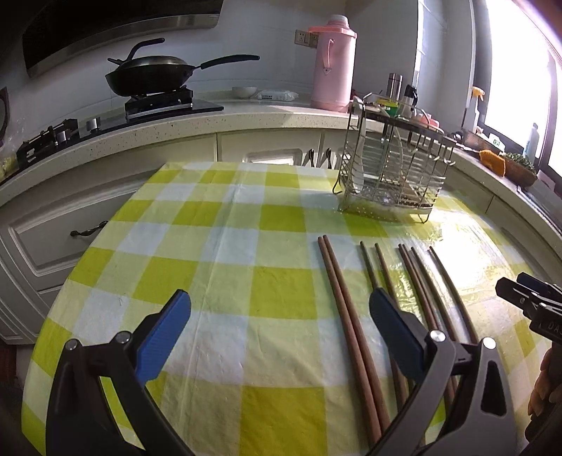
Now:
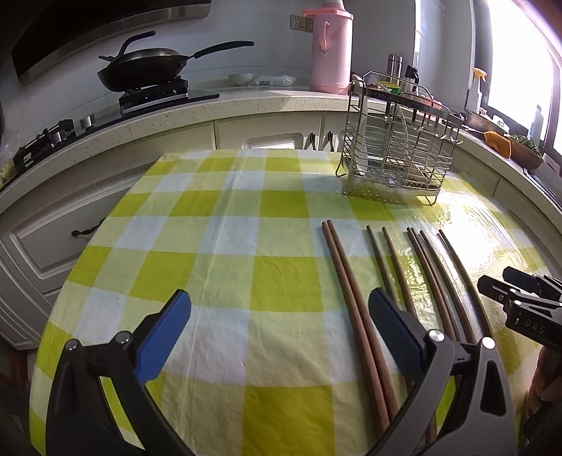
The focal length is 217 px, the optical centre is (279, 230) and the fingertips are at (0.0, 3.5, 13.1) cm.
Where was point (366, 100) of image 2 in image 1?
[365, 121]
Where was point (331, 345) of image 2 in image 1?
[324, 350]
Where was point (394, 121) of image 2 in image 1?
[390, 143]
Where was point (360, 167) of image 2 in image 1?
[356, 186]
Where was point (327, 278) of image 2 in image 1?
[321, 289]
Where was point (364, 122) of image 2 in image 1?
[362, 142]
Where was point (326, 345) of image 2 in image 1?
[320, 351]
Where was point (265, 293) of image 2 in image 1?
[263, 301]
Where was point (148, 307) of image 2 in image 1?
[150, 309]
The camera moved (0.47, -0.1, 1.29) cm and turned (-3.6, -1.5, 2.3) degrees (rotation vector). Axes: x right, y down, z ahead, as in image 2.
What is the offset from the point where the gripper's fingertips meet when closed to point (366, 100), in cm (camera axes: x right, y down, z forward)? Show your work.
In image 1: (365, 121)
Lens distortion: too large to triangulate
Depth ≈ 19.7 cm
Right of the camera ≈ 9.7 cm
Down from the camera ≈ -14.6 cm
Offset = (right, down, depth) - fingertips = (9.7, -14.6, 19.7) - (0.0, 3.5, 13.1) = (9.7, -18.1, 6.6) cm
Between the fingers? no
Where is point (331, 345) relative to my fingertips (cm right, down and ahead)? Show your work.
In image 1: (324, 350)
Lens distortion: too large to triangulate
Depth ≈ 13.6 cm
Right of the camera ≈ 3.6 cm
Down from the camera ≈ 8.1 cm
Offset = (right, down, depth) - fingertips = (3.6, 8.1, 13.6) - (0.0, 3.5, 13.1) = (3.6, 4.6, 0.5) cm
Between the fingers? no
